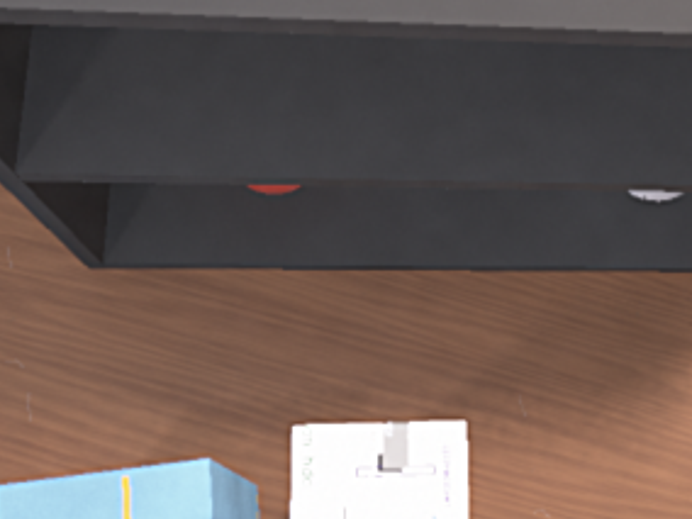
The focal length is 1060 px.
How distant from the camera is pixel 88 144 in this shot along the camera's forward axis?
0.542 m

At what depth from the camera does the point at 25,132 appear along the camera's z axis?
545 mm

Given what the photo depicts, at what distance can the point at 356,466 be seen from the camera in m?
0.357

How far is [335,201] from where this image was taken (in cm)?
70.0

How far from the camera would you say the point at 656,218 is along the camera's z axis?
0.688m
